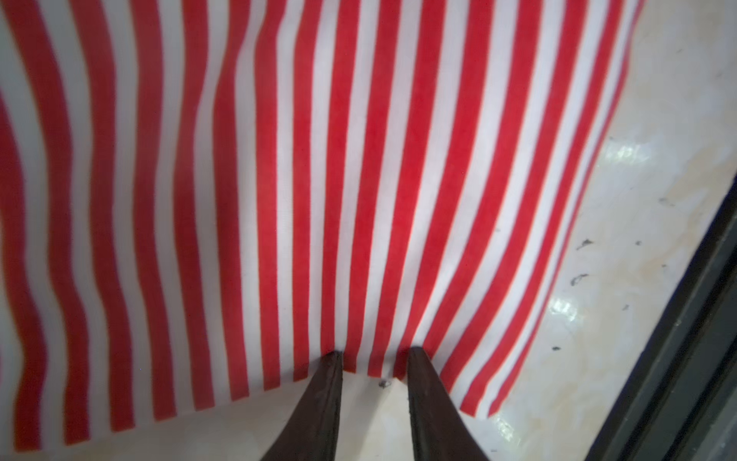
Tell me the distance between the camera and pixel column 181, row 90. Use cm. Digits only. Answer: 6.6
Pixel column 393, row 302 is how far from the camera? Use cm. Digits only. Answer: 8.9
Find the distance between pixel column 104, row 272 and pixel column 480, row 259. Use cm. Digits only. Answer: 11.4
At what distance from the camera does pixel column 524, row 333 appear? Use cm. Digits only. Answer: 9.9
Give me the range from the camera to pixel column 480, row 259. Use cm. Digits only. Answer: 8.8
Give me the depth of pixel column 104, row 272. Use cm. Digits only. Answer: 7.4
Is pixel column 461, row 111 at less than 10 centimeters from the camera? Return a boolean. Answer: True
